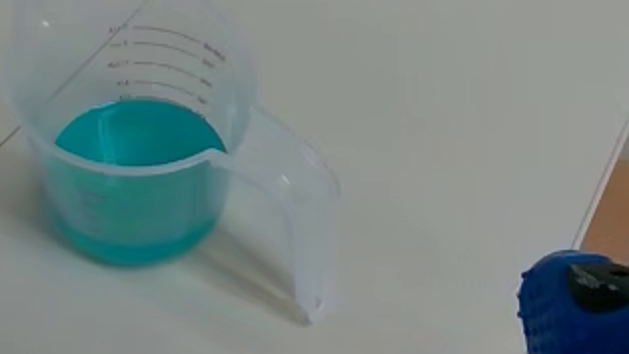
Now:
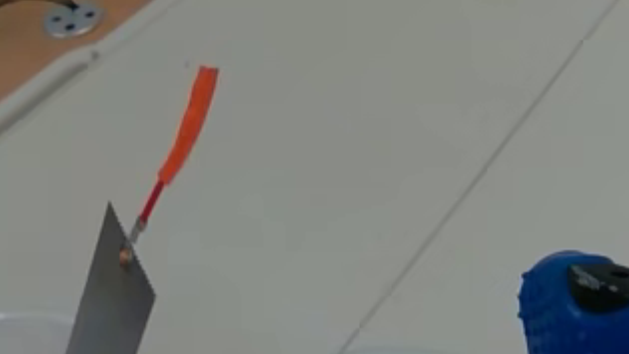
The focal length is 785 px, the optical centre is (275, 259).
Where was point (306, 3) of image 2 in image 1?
out of view
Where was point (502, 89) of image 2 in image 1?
out of view
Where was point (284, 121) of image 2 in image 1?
out of view
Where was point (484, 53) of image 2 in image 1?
out of view
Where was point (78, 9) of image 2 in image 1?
out of view
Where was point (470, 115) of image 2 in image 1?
out of view
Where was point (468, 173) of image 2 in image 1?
out of view
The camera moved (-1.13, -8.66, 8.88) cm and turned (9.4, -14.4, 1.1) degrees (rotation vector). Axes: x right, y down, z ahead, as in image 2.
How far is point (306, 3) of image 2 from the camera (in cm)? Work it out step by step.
Same point in image 1: out of view, so can't triangulate
Estimated depth ≈ 52.0 cm
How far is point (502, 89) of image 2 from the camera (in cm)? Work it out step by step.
Same point in image 1: out of view, so can't triangulate
Estimated depth ≈ 44.5 cm
